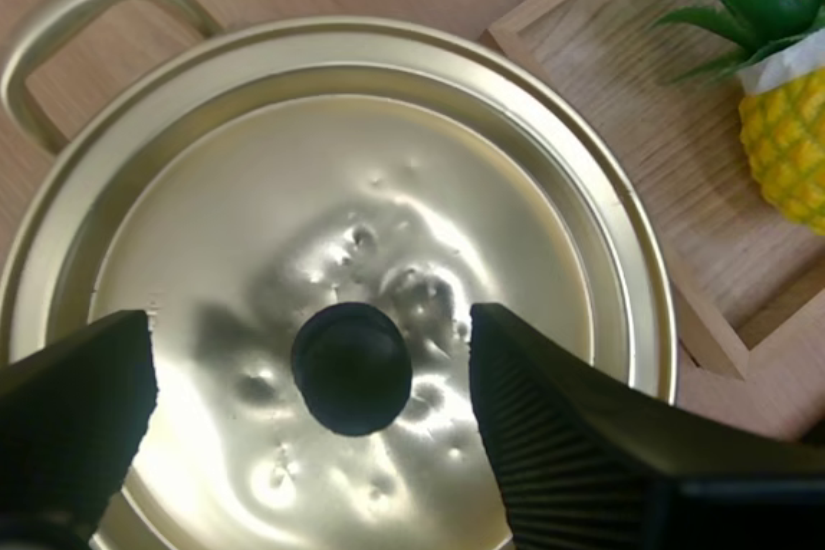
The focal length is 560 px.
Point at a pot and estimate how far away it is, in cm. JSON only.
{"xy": [305, 165], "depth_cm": 14.6}
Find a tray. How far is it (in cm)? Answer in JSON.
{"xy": [746, 269], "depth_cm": 22.3}
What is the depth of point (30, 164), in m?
0.207
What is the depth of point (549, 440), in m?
0.079
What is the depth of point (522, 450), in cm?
9.0
